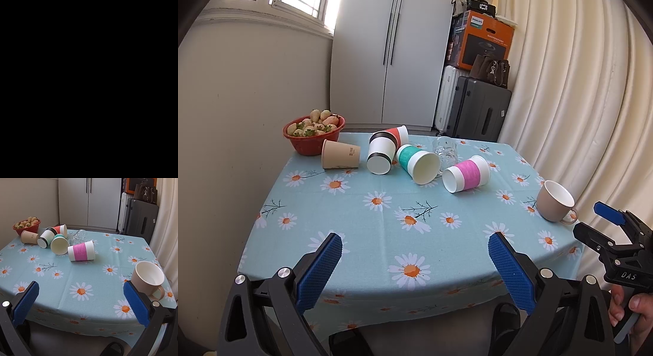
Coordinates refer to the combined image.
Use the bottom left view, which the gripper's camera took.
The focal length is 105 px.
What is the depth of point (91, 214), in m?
1.634
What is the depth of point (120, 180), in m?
1.215
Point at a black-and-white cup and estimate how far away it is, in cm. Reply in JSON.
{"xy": [46, 238], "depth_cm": 45.0}
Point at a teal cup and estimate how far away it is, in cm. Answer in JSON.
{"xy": [59, 245], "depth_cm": 41.0}
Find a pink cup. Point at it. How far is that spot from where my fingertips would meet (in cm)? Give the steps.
Where the fingertips would meet: pixel (81, 282), depth ≈ 12.9 cm
Pink cup: pixel (81, 251), depth ≈ 36.0 cm
Forward = object depth − fingertip depth = 36.0 − 12.9 = 23.1 cm
Right of the fingertips ≈ 0.2 cm
Down from the fingertips ≈ -4.5 cm
Straight-line distance = √(forward² + right² + down²) = √(23.1² + 0.2² + (-4.5)²) = 23.5 cm
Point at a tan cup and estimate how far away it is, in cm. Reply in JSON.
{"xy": [30, 237], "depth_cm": 46.9}
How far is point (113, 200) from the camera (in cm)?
143.5
